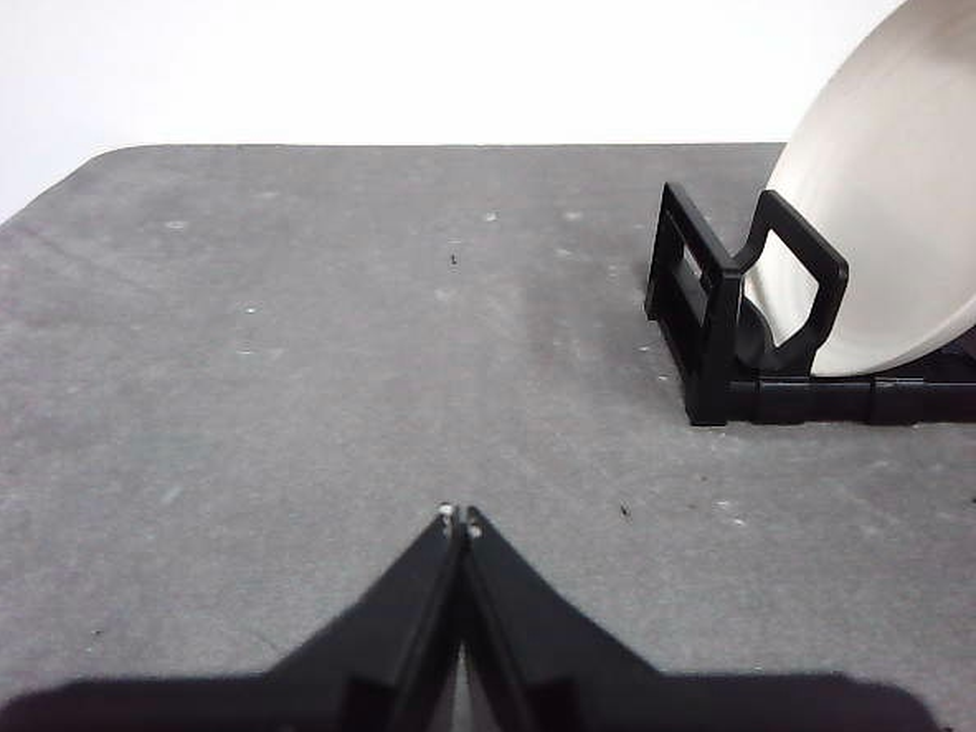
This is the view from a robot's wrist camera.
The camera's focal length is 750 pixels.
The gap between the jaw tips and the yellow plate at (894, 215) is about 34 centimetres.
